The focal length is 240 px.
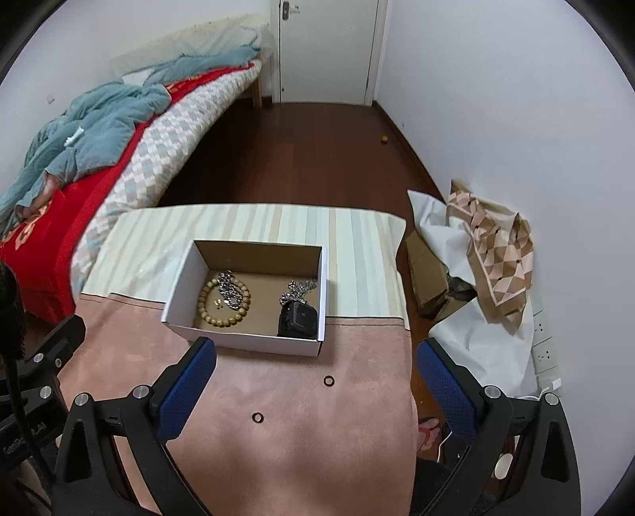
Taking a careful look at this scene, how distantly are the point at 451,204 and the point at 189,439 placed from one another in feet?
3.117

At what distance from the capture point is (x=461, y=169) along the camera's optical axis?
0.871 meters

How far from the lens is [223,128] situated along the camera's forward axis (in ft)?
5.096

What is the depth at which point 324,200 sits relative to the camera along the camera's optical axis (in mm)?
1114

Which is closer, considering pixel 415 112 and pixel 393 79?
pixel 415 112

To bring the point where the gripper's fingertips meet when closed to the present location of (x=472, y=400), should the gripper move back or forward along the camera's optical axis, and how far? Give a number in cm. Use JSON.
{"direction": "back", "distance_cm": 6.9}

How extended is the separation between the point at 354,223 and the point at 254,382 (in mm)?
301

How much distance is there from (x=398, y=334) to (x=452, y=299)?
1.399 feet

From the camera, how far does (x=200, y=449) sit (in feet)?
0.698

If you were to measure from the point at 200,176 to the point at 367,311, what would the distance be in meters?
1.266

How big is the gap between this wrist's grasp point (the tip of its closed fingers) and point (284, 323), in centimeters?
17.0

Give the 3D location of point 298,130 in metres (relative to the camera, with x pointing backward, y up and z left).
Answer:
(-1.520, 0.975, 0.120)

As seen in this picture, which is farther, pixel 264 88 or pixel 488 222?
pixel 264 88

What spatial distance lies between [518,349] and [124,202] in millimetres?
1119

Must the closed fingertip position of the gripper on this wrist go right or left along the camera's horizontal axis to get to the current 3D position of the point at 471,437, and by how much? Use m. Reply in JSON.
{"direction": "right", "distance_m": 0.050}

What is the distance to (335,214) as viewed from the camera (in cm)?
42.9

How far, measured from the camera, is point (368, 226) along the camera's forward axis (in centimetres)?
41.8

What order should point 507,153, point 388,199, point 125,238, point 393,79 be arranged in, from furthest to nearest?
point 393,79 → point 388,199 → point 507,153 → point 125,238

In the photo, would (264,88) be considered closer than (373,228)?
No

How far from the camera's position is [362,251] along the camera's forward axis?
1.271 feet

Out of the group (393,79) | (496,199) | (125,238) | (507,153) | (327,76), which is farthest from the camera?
(327,76)

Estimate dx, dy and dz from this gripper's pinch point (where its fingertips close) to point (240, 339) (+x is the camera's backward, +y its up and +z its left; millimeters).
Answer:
(-116, -37, 81)

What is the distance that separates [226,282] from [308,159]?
117.3 cm

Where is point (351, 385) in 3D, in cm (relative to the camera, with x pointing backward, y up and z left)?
(-27.4, -14.1, -4.4)

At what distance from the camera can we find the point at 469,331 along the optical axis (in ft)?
1.977

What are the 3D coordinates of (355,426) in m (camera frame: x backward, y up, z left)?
(-0.246, -0.186, -0.048)

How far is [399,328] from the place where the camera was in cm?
31.8
